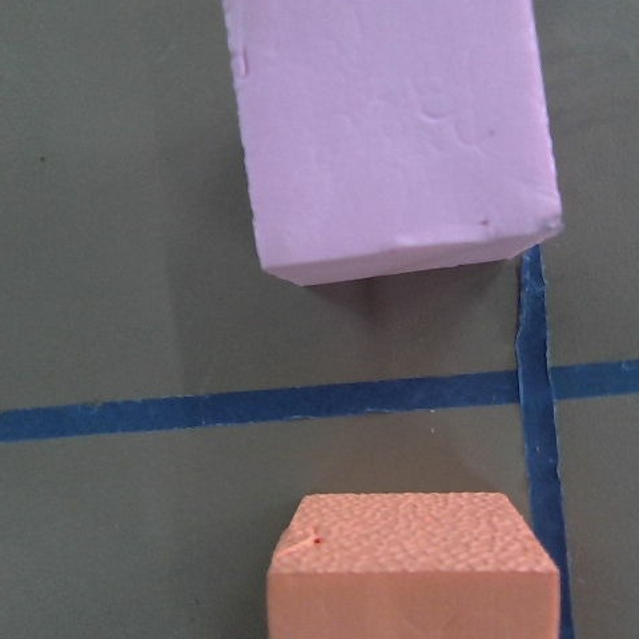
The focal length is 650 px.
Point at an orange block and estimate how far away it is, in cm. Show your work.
Position in the image: (416, 565)
Opposite edges: (270, 565), (554, 565)
Size in the image = 554 - 270 = 284 px
Real size ≈ 5.1 cm
Depth = focal length * real size / size in the image = 650 * 5.1 / 284 = 11.7 cm
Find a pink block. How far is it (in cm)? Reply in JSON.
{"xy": [388, 132], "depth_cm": 11.6}
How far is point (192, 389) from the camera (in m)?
0.174
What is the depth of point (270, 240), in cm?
11.6
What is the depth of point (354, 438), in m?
0.172
